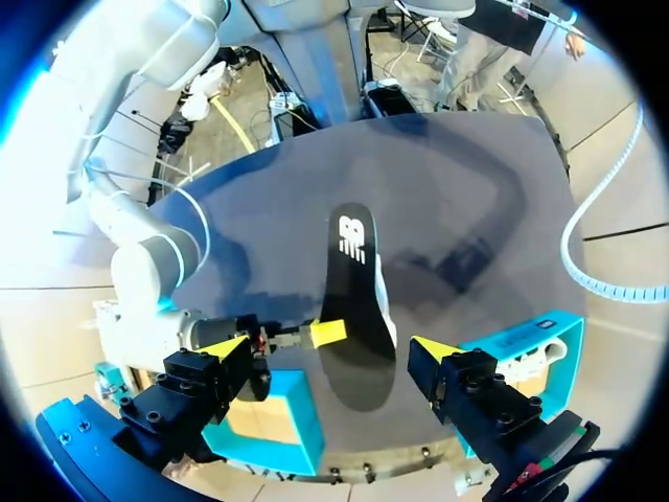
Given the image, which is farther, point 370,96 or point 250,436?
point 370,96

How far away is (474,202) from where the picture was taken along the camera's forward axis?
0.475 metres

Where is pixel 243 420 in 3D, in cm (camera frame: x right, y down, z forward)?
(-30.7, 56.4, 55.7)

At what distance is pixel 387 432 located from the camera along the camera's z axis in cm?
47.9

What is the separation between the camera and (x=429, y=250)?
0.494 meters

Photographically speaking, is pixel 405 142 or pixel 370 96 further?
pixel 370 96

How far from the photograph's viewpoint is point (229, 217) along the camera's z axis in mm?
600

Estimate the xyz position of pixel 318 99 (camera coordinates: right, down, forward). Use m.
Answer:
(-0.060, -0.660, 0.764)

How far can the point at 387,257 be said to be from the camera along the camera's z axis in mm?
512

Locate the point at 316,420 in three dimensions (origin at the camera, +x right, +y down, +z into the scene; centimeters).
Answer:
(-4.7, 47.1, 50.5)

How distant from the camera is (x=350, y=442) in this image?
497mm

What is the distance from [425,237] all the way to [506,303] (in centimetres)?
29.6

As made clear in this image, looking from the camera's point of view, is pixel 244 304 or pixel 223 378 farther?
pixel 244 304

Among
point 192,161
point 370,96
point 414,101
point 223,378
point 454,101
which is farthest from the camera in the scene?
point 192,161

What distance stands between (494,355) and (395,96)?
123.2cm

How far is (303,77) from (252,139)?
996 millimetres

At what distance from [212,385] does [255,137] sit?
177.7 cm

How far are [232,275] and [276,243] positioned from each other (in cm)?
16.8

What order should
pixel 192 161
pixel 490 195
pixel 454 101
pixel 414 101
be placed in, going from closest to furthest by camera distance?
1. pixel 490 195
2. pixel 454 101
3. pixel 414 101
4. pixel 192 161

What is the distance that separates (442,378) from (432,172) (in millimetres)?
547

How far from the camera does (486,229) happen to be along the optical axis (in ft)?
1.526

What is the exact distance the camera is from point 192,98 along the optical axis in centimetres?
145.2

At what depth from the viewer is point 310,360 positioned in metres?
0.534
